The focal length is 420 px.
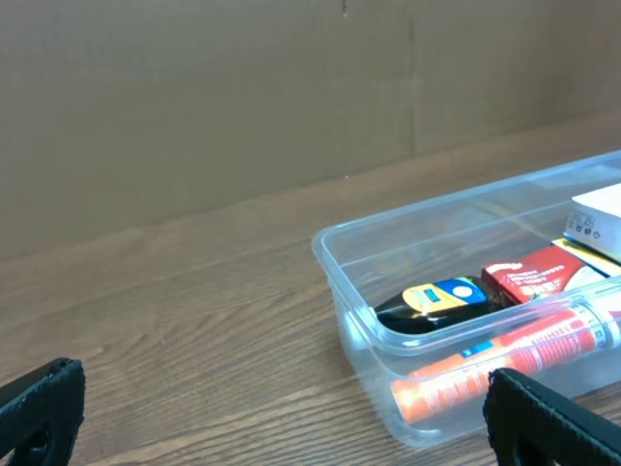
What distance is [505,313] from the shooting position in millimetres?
226

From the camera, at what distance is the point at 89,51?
480 mm

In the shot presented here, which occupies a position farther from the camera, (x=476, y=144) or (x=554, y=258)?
(x=476, y=144)

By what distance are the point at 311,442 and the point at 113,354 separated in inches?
7.93

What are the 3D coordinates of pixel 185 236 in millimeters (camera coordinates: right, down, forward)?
(-166, 4, 547)

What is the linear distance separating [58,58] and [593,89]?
81.9cm

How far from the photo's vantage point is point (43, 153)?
0.510 metres

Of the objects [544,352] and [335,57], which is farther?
[335,57]

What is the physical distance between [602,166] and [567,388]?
0.197m

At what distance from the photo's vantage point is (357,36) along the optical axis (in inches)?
22.64

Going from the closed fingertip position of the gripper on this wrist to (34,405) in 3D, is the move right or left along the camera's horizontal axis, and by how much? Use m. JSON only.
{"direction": "left", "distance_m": 0.044}

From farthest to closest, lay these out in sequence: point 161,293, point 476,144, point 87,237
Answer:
point 476,144
point 87,237
point 161,293

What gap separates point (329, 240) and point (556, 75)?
0.615 metres

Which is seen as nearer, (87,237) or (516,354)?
(516,354)

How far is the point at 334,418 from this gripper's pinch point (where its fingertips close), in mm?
208

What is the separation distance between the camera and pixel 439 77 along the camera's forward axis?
0.639 m

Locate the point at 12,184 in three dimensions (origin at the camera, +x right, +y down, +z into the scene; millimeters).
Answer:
(-384, -63, 514)

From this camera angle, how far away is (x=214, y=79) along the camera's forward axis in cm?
53.9

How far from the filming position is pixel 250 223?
0.554 metres

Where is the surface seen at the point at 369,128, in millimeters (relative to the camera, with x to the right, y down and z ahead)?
(87, -157, 640)

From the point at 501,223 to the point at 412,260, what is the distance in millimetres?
83

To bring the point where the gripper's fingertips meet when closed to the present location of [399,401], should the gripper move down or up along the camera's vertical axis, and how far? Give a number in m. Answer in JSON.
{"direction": "down", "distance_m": 0.058}

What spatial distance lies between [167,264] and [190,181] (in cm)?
14.8

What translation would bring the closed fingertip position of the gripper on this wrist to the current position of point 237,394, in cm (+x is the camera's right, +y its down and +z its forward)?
(-4.7, 8.6, 21.4)

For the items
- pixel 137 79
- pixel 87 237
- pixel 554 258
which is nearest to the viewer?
pixel 554 258

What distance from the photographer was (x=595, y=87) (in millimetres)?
737

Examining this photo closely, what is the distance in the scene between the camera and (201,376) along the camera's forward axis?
1.076 feet
